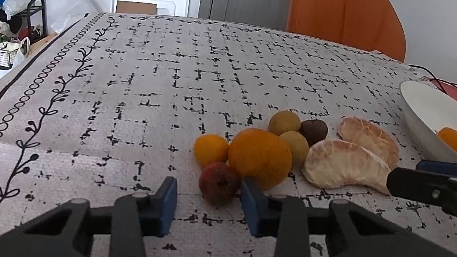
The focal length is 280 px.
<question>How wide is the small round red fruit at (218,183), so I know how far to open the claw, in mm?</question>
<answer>~25 mm</answer>
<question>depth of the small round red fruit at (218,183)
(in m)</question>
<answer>~0.16 m</answer>
